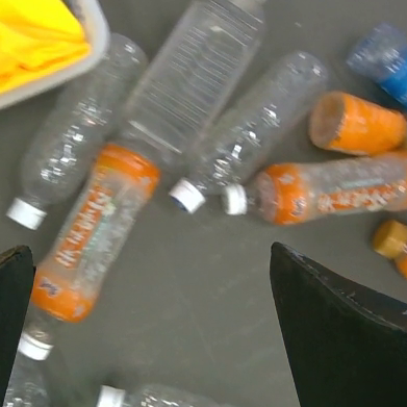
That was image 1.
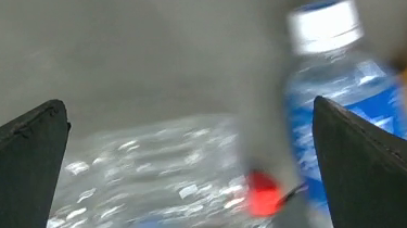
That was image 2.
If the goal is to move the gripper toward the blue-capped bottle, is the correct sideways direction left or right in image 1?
right
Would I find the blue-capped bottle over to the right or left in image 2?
right
